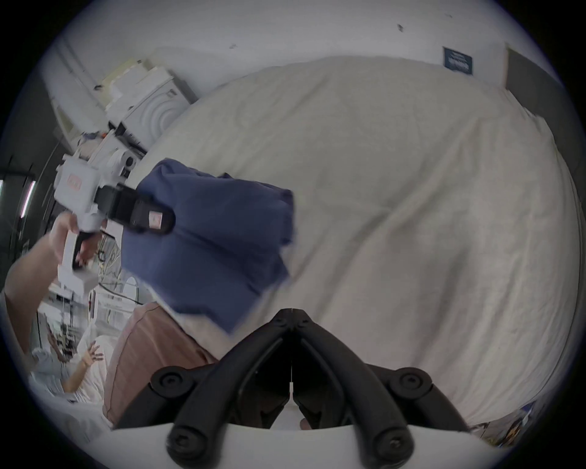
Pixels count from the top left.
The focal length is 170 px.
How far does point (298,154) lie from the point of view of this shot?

~24.1 cm.

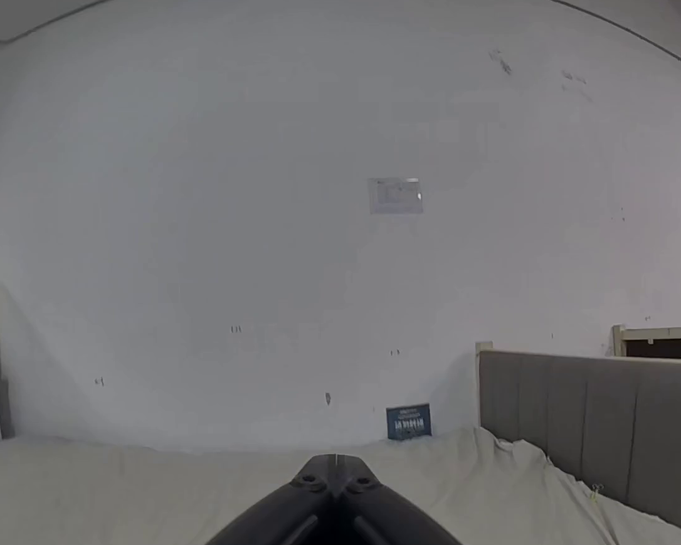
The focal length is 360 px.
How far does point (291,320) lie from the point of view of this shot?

~133.2 cm.

